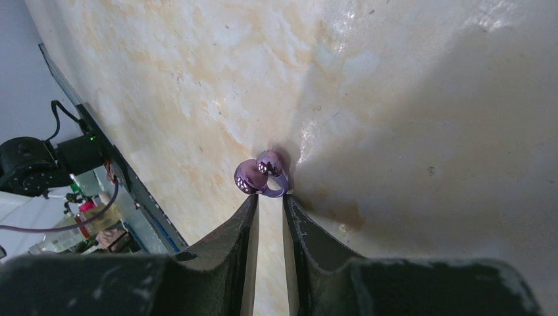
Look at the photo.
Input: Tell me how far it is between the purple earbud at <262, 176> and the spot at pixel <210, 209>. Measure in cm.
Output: 12.5 centimeters
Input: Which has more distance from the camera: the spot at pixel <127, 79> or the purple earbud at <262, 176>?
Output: the spot at pixel <127, 79>
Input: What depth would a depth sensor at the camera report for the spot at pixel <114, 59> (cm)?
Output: 26.9 centimeters
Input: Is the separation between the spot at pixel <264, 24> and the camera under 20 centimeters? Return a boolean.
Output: true
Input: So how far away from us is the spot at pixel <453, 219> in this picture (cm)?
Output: 8.7 centimeters
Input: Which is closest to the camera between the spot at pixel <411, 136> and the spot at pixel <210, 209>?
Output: the spot at pixel <411, 136>
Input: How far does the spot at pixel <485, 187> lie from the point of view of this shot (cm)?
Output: 7.6 centimeters
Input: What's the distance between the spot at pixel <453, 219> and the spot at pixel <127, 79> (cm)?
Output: 28.2 centimeters
